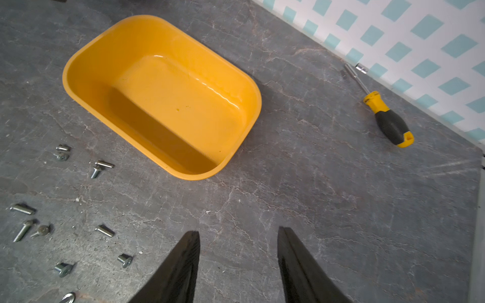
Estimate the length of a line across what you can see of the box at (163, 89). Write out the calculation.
Actual size ≈ 17.3 cm
Endpoints: (126, 141), (199, 42)
Size in pixels = √((199 − 126)² + (141 − 42)²) = 123 px
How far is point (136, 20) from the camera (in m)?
0.27
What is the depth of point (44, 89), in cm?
27.3
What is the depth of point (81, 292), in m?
0.20
